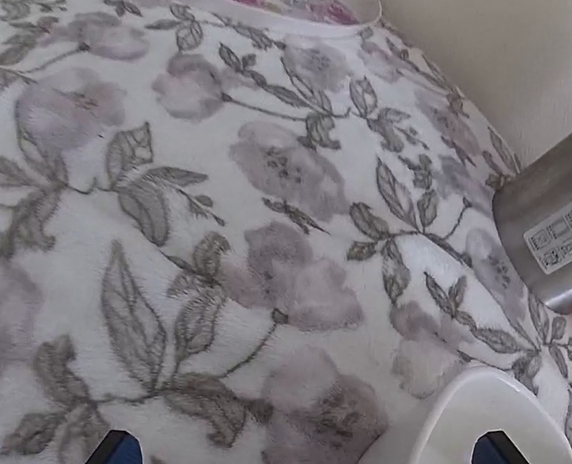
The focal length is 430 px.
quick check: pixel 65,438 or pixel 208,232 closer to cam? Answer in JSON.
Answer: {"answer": "pixel 65,438"}
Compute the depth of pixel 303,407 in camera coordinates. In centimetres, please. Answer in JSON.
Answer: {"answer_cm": 17.6}
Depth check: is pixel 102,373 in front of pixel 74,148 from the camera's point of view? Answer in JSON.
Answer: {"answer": true}
